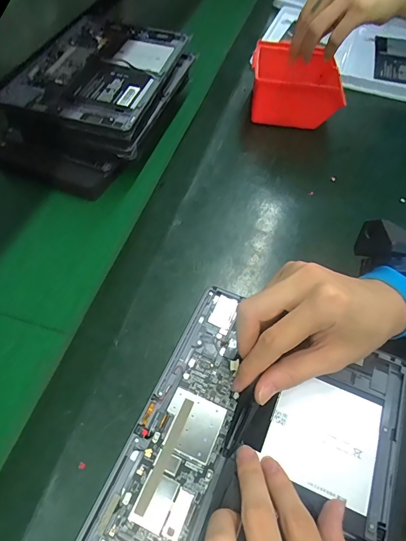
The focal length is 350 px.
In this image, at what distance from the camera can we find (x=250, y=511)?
0.170 metres

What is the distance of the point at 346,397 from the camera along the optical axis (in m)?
0.248

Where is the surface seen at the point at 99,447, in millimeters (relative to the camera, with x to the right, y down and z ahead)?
(-81, 140, 265)

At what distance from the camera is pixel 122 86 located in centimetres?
46.4

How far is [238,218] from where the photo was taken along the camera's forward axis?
425 mm

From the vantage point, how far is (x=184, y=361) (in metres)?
0.256

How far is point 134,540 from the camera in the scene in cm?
19.2

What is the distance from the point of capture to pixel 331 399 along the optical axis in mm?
246

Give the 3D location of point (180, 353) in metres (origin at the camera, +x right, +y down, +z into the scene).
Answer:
(-0.017, 0.063, 0.259)

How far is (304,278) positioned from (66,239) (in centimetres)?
30.4

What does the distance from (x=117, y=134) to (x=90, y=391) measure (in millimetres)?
282

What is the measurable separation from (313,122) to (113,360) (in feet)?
1.485

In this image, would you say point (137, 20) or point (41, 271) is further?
point (137, 20)

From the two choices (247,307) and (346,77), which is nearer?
(247,307)

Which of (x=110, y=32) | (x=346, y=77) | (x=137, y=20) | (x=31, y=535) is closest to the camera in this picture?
(x=31, y=535)

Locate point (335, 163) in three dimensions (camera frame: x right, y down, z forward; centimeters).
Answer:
(20.9, -16.8, 56.5)

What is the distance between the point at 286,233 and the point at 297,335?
21.3 cm

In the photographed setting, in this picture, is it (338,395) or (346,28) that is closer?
(338,395)

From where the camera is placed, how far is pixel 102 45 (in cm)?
53.3

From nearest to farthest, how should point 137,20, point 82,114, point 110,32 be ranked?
point 82,114 → point 110,32 → point 137,20

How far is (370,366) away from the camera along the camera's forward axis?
264mm

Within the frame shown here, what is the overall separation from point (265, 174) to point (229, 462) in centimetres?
36.8

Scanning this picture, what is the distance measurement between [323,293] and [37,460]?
24.1cm
